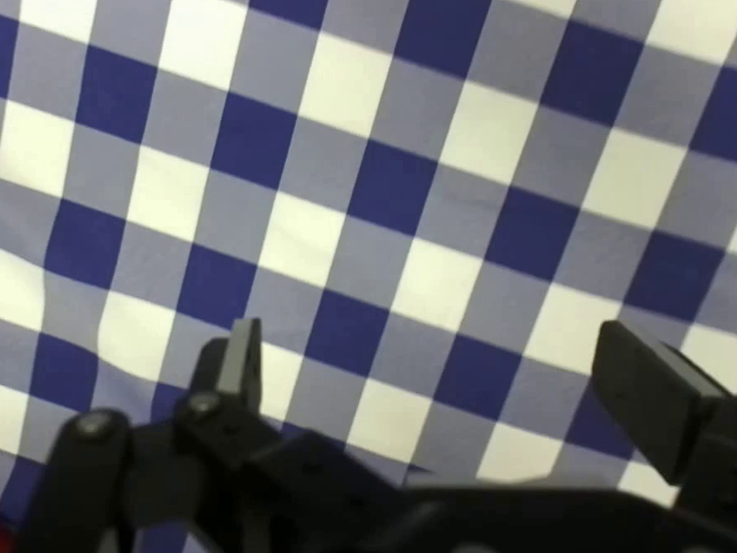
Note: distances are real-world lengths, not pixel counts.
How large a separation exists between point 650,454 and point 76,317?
0.318 metres

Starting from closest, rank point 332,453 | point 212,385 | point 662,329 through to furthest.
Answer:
point 332,453 < point 212,385 < point 662,329

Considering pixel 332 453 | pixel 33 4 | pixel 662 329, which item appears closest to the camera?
pixel 332 453

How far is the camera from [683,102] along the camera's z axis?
32.7 centimetres

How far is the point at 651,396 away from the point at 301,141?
0.770 feet

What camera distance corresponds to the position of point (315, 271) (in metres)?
0.347

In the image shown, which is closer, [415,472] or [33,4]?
[33,4]

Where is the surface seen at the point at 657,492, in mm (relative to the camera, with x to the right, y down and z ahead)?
(170, 128, 379)

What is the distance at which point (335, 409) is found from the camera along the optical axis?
0.366 metres

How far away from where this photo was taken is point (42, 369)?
0.360 m

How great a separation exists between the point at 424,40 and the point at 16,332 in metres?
0.292

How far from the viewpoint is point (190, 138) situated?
32.9 centimetres

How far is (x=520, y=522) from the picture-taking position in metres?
0.091

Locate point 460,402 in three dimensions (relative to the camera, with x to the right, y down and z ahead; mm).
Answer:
(53, 74, 365)

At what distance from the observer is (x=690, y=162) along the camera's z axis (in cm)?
33.4

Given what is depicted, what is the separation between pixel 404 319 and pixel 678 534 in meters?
0.274

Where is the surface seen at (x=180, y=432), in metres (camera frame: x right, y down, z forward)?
(-0.034, 0.028, 0.108)

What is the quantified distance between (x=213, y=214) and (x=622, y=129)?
8.77 inches

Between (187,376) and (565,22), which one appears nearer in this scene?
(565,22)

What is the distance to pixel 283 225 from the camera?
340mm

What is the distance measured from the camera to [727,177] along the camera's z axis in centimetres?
33.6

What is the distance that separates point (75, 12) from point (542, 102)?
0.828 ft
